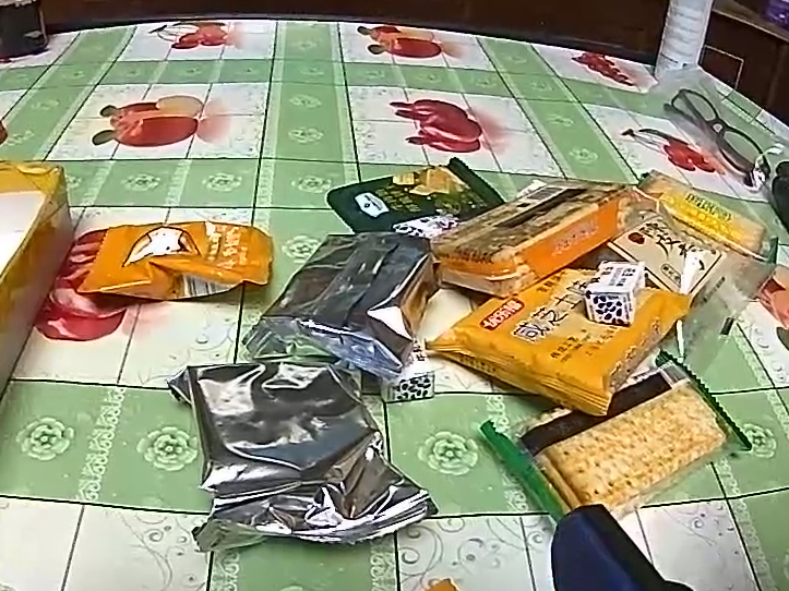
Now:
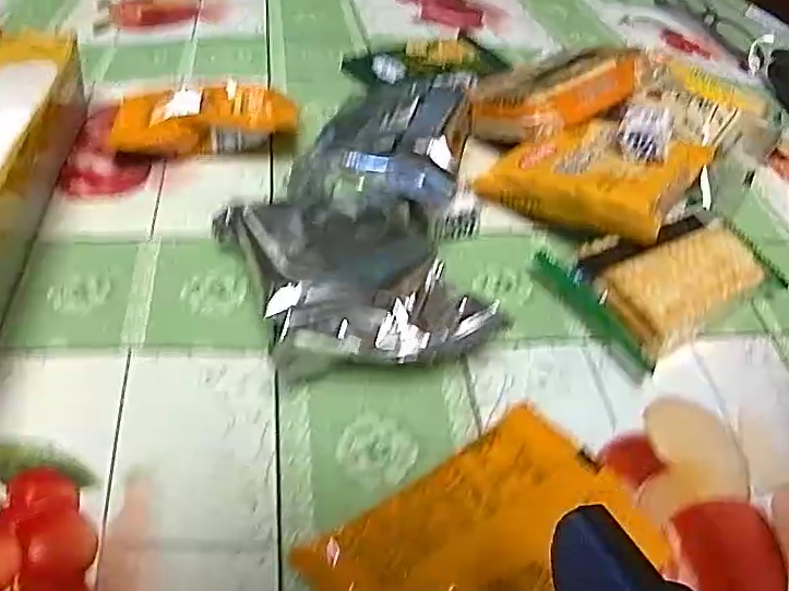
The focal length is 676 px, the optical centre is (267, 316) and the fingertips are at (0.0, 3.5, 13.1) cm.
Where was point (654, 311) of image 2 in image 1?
[596, 487]
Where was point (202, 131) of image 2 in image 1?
[175, 277]
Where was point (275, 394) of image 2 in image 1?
[209, 561]
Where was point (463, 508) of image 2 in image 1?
out of view
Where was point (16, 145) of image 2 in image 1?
out of view
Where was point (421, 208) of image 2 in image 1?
[373, 376]
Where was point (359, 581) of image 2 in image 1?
out of view
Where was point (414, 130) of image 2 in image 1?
[374, 293]
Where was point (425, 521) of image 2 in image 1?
out of view
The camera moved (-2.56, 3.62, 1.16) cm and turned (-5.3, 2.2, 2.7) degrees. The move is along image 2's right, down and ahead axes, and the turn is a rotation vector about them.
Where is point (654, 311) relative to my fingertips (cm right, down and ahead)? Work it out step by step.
In image 1: (596, 487)
Lens distortion: too large to triangulate
Depth ≈ 20.2 cm
Right of the camera ≈ 13.1 cm
Down from the camera ≈ -0.2 cm
From the fingertips = (right, down, depth) − fingertips = (13.1, -0.2, 20.2) − (0.0, 3.5, 13.1) = (13.1, -3.7, 7.1) cm
If I closed now, would that point be between the fingertips? no
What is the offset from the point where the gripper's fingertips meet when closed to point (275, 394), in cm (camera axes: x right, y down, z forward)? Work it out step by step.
In image 1: (209, 561)
Lens distortion: too large to triangulate
Depth ≈ 20.2 cm
Right of the camera = (x − centre x) × depth ÷ focal length = (275 − 267) × 20.2 ÷ 676 = 0.2 cm
Down from the camera = (y − centre y) × depth ÷ focal length = (394 − 316) × 20.2 ÷ 676 = 2.3 cm
From the fingertips = (right, down, depth) − fingertips = (0.2, 2.3, 20.2) − (0.0, 3.5, 13.1) = (0.2, -1.2, 7.1) cm
If I closed now, would that point be between the fingertips? no
